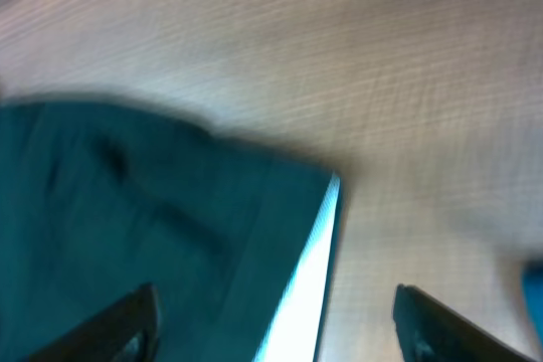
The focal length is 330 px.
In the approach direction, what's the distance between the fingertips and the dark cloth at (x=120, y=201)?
About 14.2 cm along the axis.

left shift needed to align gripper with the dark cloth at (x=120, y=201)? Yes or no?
Yes.

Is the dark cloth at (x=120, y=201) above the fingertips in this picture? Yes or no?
Yes.

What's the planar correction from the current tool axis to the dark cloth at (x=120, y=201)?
It's 12.3 cm to the left and 4.4 cm down in the gripper's frame.

